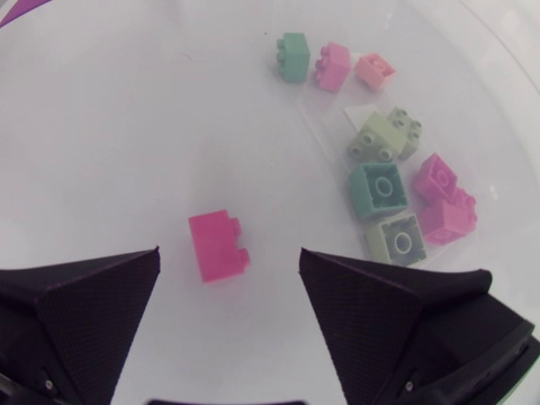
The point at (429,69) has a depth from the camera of 11.3 inches.
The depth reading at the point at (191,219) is 4.5 inches.
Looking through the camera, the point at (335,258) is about 3.4 inches away.
